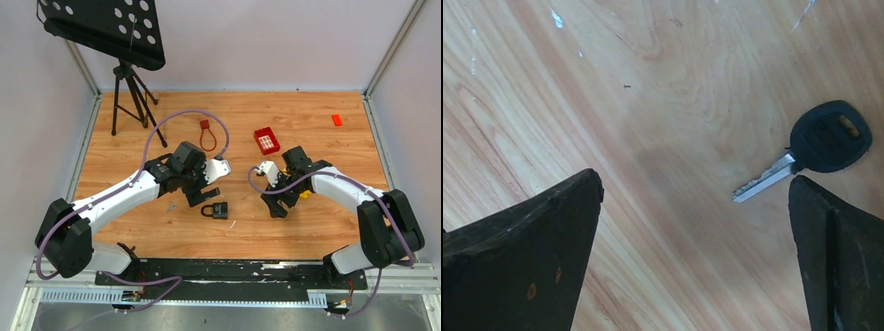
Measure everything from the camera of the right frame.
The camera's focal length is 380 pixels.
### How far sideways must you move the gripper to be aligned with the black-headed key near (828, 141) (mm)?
52 mm to the right, approximately.

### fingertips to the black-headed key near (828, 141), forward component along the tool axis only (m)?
0.010 m.

